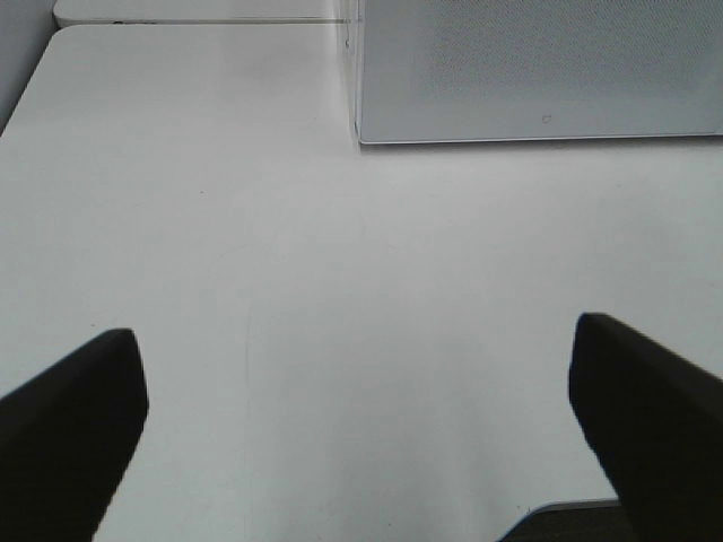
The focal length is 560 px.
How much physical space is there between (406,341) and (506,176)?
0.211 meters

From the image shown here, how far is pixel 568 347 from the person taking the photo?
419 millimetres

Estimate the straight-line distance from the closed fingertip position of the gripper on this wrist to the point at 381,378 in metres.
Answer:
0.285

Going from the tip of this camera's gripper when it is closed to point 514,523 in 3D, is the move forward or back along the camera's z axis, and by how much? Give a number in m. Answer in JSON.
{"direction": "forward", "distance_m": 0.218}

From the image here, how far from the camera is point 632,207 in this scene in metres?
0.513

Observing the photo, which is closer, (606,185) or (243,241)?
(243,241)

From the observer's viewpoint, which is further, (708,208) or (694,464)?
(708,208)

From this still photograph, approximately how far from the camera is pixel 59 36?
0.674 meters

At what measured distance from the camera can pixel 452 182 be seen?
52.9 cm

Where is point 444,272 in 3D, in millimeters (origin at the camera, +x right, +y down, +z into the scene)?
(70, 22, 461)

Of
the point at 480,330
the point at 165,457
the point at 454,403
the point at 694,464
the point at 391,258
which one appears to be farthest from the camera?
the point at 391,258

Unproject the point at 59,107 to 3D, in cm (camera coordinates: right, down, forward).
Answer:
(-31.3, -14.4, 58.7)

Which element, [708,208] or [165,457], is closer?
[165,457]

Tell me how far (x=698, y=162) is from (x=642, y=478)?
551mm

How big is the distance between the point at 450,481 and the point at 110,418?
29.5 centimetres

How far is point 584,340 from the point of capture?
0.117 metres

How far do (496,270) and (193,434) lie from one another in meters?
0.263

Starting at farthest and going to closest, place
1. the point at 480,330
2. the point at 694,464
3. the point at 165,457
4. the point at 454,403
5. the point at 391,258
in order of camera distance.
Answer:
the point at 391,258
the point at 480,330
the point at 454,403
the point at 165,457
the point at 694,464

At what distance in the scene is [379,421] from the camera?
0.378m

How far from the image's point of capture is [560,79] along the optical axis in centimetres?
49.9

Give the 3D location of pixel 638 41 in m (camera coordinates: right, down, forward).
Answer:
(0.235, -0.173, 0.474)

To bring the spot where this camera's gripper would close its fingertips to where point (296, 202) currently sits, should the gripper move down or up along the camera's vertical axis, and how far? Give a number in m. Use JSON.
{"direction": "up", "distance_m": 0.072}

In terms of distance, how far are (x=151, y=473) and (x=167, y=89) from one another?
0.416 m

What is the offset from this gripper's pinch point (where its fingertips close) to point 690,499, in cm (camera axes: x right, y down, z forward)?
(5.1, 0.7, -3.5)

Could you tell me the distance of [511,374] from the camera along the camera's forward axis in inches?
15.88

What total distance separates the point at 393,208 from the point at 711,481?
0.431m

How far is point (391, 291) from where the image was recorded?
44.7 cm
